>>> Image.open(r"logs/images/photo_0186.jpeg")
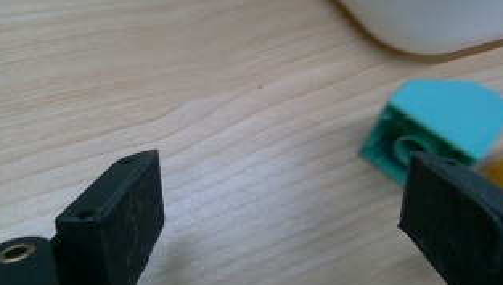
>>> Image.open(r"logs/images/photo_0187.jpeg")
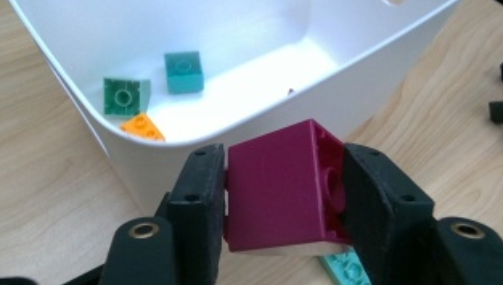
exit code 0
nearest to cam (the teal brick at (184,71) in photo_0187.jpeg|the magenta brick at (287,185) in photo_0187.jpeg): the magenta brick
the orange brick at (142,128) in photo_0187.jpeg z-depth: 0.275 meters
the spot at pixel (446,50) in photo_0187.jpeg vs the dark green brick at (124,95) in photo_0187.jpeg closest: the dark green brick at (124,95) in photo_0187.jpeg
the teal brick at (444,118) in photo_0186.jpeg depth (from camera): 0.107 meters
